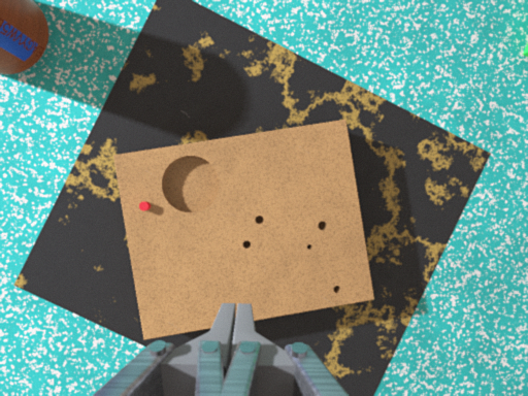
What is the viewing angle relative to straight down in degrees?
2°
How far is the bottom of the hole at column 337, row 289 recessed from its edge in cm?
0.7 cm
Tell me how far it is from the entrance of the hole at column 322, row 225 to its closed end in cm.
0.9 cm
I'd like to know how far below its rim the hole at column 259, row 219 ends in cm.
1.0 cm
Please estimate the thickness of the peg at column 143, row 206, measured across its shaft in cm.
0.7 cm
